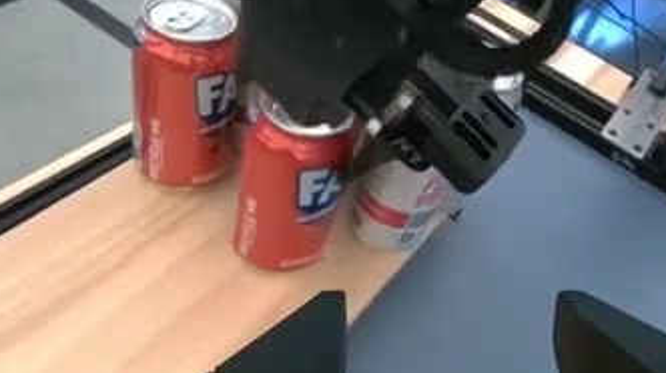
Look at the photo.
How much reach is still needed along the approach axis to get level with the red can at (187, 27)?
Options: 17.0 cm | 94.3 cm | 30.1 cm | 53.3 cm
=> 30.1 cm
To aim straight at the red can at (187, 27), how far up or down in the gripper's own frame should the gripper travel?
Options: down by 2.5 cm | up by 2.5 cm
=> up by 2.5 cm
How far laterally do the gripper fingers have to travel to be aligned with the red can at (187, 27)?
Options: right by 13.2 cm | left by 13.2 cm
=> left by 13.2 cm
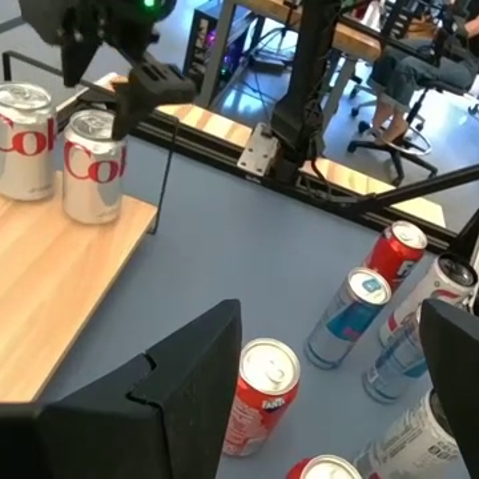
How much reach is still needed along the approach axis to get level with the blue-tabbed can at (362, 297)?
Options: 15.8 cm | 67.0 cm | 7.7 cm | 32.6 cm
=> 32.6 cm
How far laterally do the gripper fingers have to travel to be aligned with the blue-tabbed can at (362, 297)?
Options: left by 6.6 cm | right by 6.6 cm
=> right by 6.6 cm
